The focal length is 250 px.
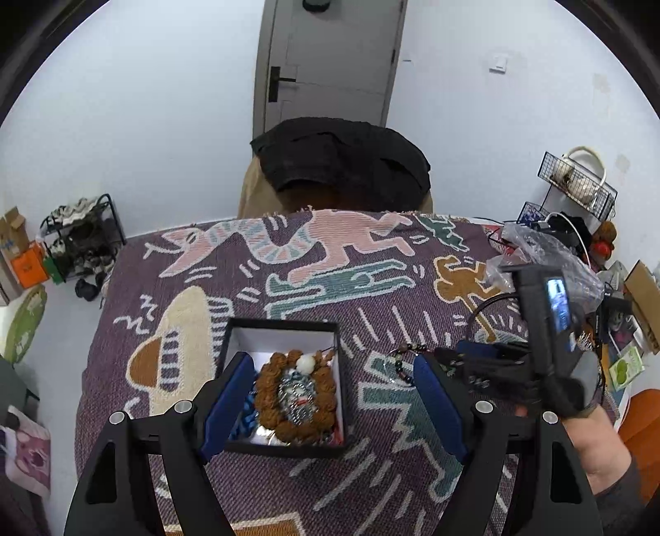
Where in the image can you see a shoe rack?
[83, 243]

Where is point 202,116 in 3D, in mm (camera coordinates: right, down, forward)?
(-752, -990, 1083)

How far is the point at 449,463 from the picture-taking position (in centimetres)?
18.8

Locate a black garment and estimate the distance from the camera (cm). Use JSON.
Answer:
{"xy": [342, 165], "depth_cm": 58.8}

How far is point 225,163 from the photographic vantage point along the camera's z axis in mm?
1356

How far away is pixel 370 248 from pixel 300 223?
127mm

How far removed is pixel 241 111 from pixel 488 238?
1.433 meters

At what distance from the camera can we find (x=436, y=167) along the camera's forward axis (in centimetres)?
116.4

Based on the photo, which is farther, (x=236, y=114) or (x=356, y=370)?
(x=236, y=114)

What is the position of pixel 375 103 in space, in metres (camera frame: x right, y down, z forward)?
(0.288, -1.226, 1.362)

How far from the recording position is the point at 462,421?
0.227 feet

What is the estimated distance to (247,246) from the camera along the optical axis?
39.3 cm

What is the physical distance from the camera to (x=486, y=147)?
0.831m

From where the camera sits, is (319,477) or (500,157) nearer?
(319,477)

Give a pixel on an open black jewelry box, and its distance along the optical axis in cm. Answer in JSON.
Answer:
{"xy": [285, 384], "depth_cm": 23.1}

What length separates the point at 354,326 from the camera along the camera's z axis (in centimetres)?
30.6

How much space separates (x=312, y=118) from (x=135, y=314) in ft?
2.056

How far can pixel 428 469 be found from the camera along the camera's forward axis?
7.27 inches

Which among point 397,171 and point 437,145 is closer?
point 397,171

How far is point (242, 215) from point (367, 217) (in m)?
0.322

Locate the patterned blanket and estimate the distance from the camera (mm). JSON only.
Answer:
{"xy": [330, 268], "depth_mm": 377}
